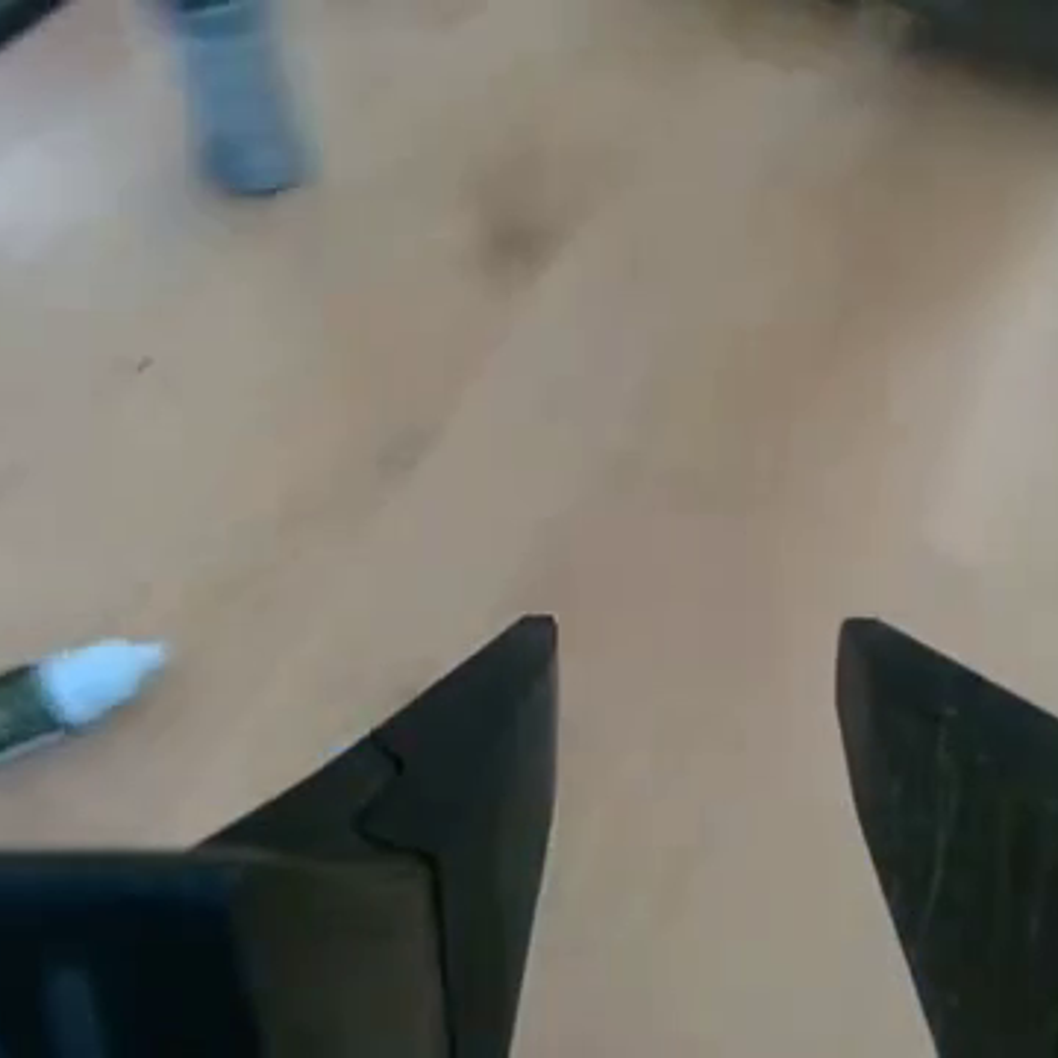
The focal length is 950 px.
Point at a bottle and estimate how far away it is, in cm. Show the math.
Position in the image: (27, 706)
Opposite edges: (37, 663), (65, 737)
Size in pixels = sqrt((65 - 37)**2 + (737 - 663)**2) = 79 px
Actual size ~ 1.8 cm
Distance from the camera = focal length * actual size / size in pixels = 950 * 1.8 / 79 = 21.6 cm
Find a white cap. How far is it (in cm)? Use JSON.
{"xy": [98, 674], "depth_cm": 21.6}
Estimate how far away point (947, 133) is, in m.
0.355
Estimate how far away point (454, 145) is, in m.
0.333
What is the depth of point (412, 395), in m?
0.277
